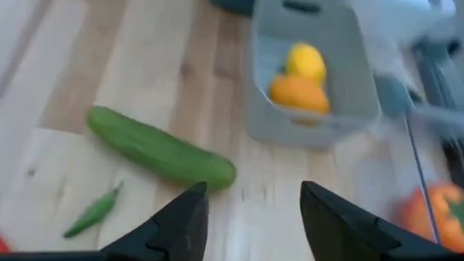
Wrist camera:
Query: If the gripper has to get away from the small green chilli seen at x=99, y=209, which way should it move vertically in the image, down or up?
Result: Up
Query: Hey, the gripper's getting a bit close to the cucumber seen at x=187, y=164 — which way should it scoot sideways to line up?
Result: Left
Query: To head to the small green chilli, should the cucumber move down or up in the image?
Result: Down
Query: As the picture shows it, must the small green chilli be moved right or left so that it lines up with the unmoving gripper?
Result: Right
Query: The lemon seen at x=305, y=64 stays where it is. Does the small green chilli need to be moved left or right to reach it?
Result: Right
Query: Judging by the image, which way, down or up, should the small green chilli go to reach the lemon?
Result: Up
